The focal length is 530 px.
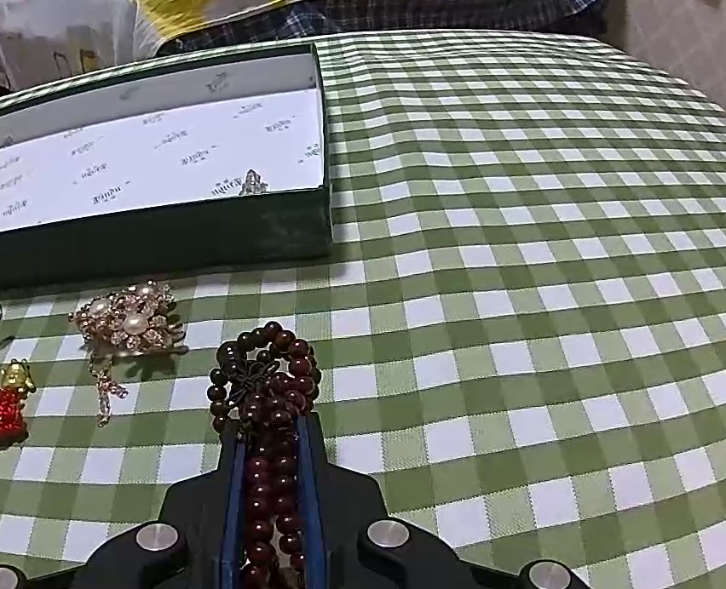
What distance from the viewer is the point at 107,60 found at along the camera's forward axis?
661mm

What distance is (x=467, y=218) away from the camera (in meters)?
0.25

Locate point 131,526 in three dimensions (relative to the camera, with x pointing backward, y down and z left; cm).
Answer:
(-14.0, 7.3, 7.0)

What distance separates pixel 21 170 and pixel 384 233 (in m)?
0.29

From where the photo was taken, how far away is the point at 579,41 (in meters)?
0.53

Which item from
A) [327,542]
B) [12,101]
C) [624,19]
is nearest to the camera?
[327,542]

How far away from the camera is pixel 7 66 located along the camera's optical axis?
1.32 m

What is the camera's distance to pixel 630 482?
147 millimetres

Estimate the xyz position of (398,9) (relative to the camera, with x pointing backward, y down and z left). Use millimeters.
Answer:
(-828, -500, -80)

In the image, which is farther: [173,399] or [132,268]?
[132,268]

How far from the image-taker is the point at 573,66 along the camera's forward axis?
42.2 centimetres

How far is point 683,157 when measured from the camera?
0.987 ft

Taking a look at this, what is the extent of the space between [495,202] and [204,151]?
0.18 m

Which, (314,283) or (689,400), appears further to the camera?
(314,283)

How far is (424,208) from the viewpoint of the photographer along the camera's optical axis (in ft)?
0.84

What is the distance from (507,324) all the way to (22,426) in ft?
0.63

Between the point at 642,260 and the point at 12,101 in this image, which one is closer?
the point at 642,260

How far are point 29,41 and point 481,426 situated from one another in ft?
4.33

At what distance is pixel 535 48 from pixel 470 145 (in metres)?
0.27

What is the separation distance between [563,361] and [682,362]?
0.06 m

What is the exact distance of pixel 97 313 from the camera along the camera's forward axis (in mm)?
188

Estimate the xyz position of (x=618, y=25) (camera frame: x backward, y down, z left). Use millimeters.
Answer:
(-1405, -863, -873)

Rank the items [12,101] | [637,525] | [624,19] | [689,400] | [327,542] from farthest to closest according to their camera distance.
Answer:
[624,19] > [12,101] > [689,400] > [637,525] > [327,542]
